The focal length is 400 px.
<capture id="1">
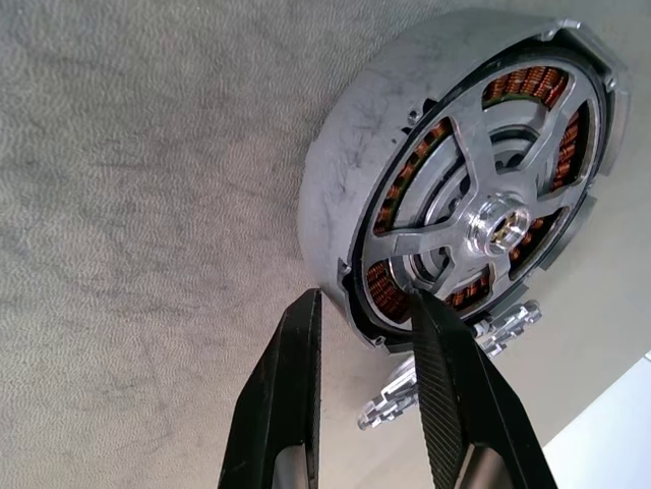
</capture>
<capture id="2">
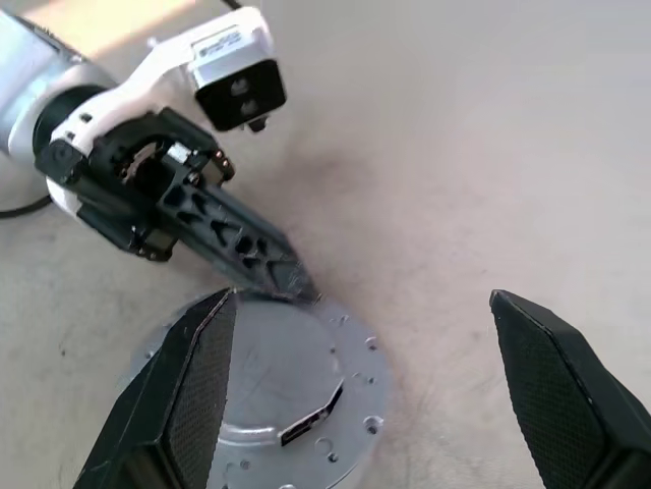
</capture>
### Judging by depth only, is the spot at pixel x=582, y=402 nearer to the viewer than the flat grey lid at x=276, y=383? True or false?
True.

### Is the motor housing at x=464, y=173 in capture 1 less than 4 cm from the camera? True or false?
False.

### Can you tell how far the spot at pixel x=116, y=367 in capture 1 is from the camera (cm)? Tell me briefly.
The camera is 11.3 cm from the spot at pixel x=116, y=367 in capture 1.

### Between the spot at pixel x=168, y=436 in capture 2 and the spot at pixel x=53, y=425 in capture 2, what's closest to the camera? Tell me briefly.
The closer one is the spot at pixel x=168, y=436 in capture 2.

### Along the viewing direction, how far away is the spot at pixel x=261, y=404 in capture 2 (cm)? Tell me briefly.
It's 14.2 cm away.

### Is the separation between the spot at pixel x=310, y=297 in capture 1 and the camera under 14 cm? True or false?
True.

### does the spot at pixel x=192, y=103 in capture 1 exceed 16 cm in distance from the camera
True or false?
False.

